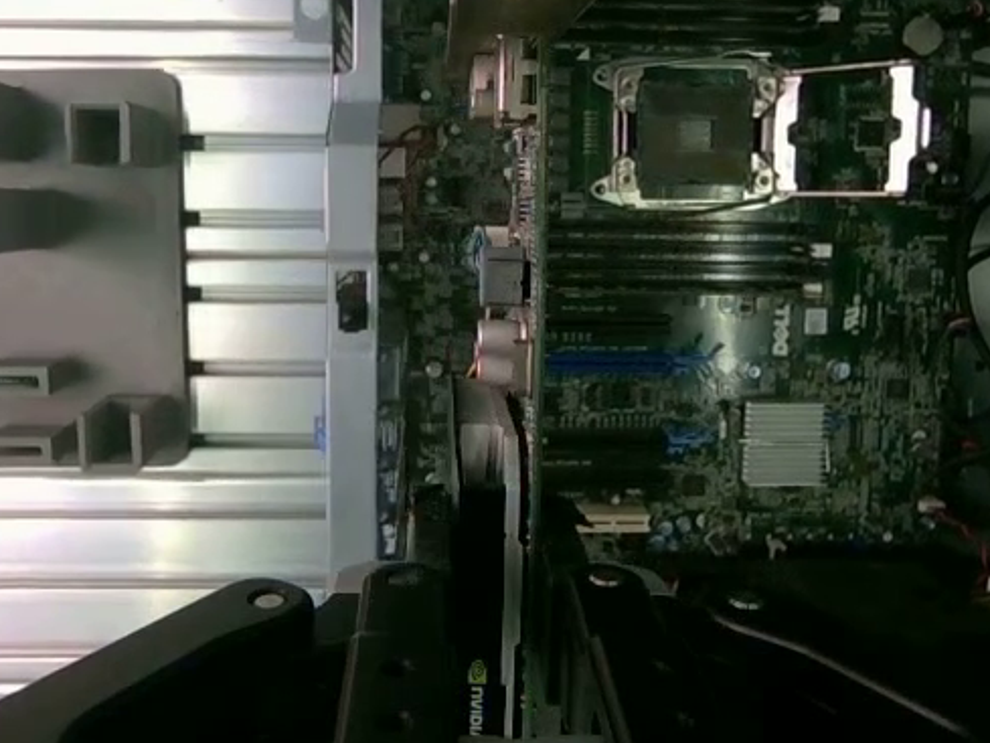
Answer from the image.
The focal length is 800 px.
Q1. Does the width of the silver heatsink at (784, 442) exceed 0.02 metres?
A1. Yes

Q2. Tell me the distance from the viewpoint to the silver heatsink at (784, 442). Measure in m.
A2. ~0.411 metres

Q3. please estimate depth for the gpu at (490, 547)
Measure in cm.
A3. ~13.3 centimetres

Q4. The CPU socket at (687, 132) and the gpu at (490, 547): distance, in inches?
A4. ~12.2 inches

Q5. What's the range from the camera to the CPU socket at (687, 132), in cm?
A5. ~39.9 centimetres

